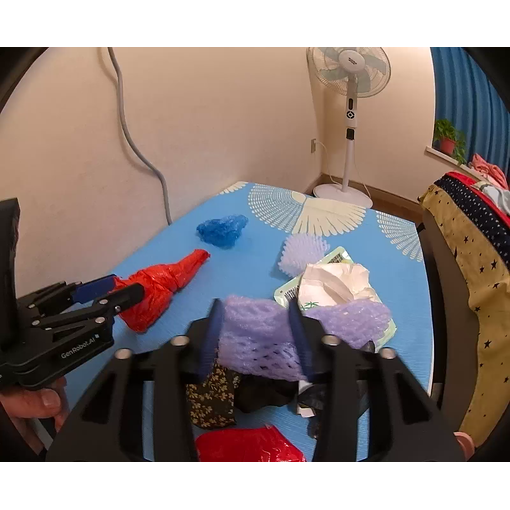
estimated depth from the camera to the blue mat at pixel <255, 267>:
27 cm
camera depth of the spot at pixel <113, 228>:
26 cm
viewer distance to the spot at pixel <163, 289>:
20 cm
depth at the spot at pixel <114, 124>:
18 cm
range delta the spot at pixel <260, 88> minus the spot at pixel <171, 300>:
19 cm
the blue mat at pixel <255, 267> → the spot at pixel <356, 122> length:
108 cm
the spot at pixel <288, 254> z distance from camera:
27 cm
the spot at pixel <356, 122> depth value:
79 cm
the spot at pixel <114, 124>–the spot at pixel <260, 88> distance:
46 cm
